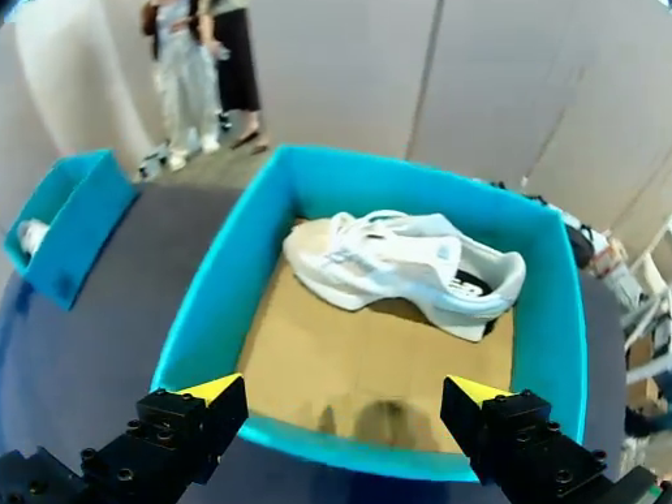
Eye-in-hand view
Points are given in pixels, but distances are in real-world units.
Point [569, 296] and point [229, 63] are 188 cm apart.
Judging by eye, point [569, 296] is 21 cm from the camera.
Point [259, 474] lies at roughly 23 cm from the camera.
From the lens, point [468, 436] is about 8 cm away.
